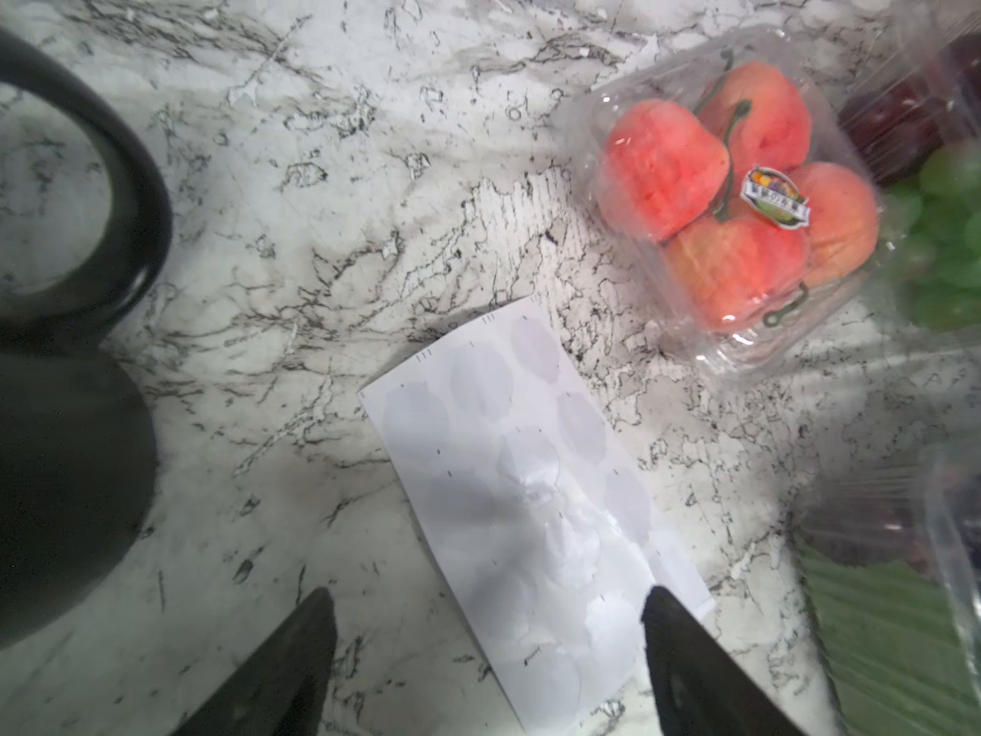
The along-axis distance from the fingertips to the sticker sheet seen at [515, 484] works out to 4.1 cm.
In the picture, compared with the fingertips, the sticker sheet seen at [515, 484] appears higher.
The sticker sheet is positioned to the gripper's right.
